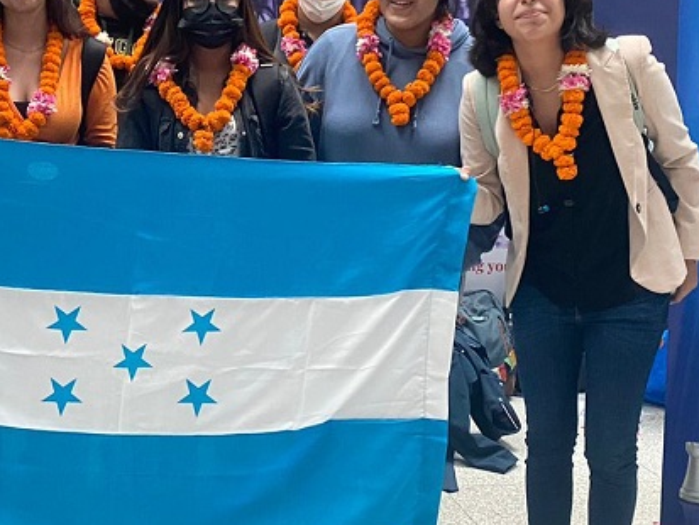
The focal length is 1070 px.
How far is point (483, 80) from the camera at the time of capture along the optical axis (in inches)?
91.2

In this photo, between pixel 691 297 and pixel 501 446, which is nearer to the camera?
pixel 691 297

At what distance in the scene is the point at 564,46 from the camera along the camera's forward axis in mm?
2248

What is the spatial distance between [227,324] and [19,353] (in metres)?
0.42

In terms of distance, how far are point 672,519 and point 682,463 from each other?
150 mm

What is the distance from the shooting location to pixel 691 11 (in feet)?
8.99

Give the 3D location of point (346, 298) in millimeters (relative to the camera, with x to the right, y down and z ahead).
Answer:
(-9, 74, 2234)

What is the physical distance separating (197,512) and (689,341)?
4.44 feet

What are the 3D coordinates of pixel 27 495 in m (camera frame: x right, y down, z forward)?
(-0.63, 0.45, 2.08)

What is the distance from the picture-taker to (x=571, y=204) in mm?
2272

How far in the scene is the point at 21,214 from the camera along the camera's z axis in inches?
81.4

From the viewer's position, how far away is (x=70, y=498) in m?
2.09

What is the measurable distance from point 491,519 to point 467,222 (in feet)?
4.03

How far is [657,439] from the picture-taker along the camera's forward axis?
4066mm

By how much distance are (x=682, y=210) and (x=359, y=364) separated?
753mm

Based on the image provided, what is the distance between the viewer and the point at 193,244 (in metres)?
2.16

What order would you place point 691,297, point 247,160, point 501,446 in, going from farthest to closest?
point 501,446, point 691,297, point 247,160

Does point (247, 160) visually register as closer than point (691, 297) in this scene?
Yes

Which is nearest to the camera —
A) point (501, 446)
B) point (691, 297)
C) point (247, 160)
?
point (247, 160)

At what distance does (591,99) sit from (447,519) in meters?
1.44

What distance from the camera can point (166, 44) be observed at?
2304 millimetres

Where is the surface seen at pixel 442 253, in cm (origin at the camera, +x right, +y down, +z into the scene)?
(19, -2, 227)

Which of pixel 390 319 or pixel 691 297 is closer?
pixel 390 319
